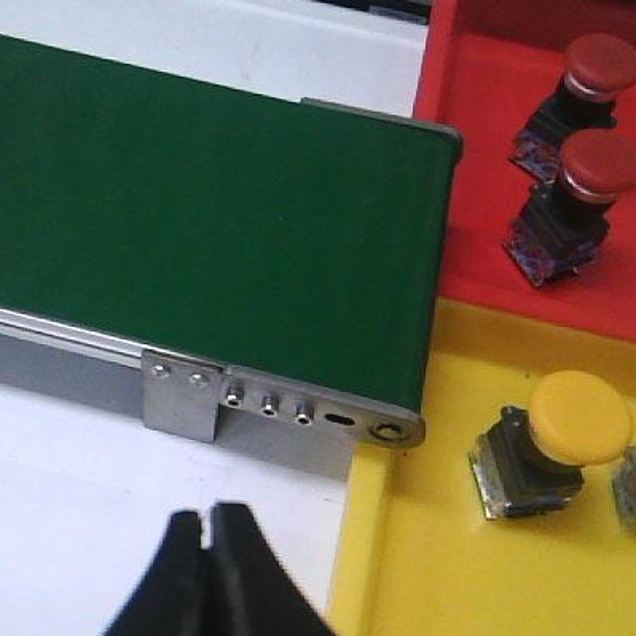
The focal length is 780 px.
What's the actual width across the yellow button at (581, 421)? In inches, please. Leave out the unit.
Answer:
1.4
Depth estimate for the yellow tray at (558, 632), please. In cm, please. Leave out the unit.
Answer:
32.2
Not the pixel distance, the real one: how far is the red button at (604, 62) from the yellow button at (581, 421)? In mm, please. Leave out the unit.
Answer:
200
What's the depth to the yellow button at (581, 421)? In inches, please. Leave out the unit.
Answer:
11.3
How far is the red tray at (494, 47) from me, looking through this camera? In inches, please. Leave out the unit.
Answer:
19.7
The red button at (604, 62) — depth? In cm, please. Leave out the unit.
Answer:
38.4
